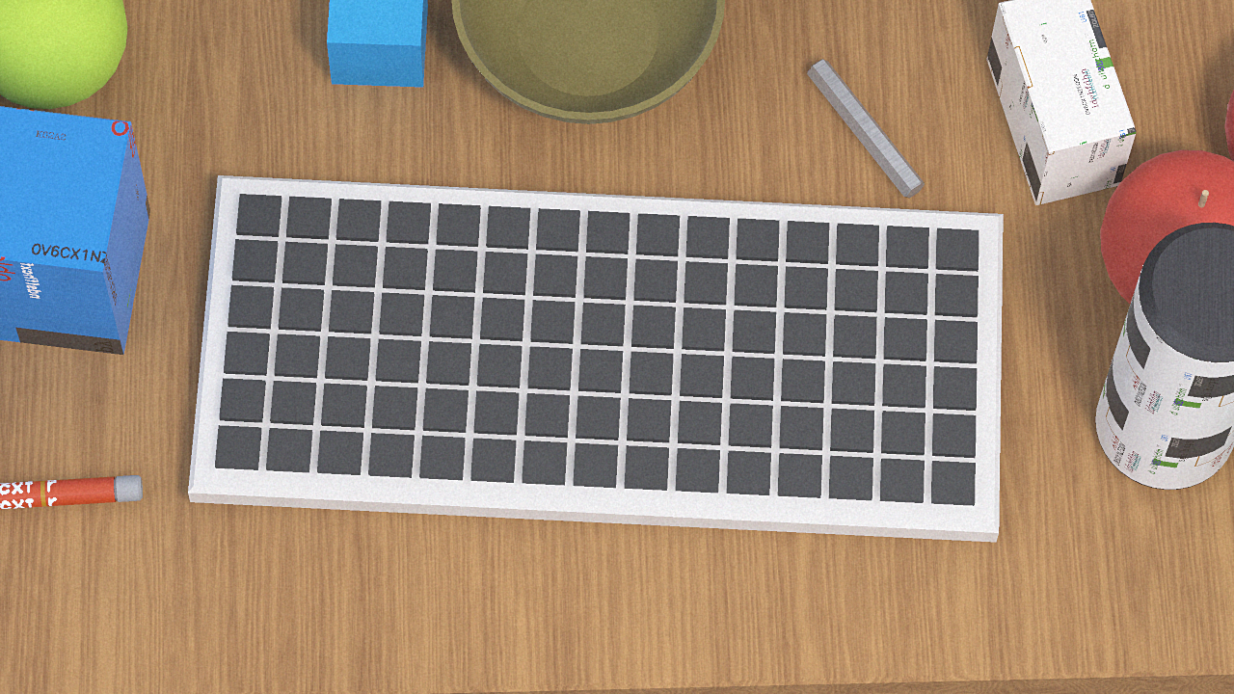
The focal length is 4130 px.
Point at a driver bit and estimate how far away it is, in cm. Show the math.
Pixel: (866, 128)
Edges: (814, 63), (917, 193)
Size in the image = √((917 - 814)² + (193 - 63)²) = 166 px
Physical size ≈ 6.7 cm
Depth = focal length × physical size / size in the image = 4130 × 6.7 / 166 = 166.7 cm
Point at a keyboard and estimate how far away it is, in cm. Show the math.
Pixel: (602, 359)
Edges: (202, 338), (999, 378)
Size in the image = √((999 - 202)² + (378 - 338)²) = 798 px
Physical size ≈ 30.0 cm
Depth = focal length × physical size / size in the image = 4130 × 30.0 / 798 = 155.3 cm
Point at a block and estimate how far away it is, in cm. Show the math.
Pixel: (377, 41)
Edges: (327, 40), (425, 43)
Size in the image = √((425 - 327)² + (43 - 40)²) = 98 px
Physical size ≈ 3.8 cm
Depth = focal length × physical size / size in the image = 4130 × 3.8 / 98 = 160.1 cm
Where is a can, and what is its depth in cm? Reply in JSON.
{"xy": [1174, 364], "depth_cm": 144.1}
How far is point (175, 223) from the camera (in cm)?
158.6
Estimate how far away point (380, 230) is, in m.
1.571
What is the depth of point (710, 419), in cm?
154.0
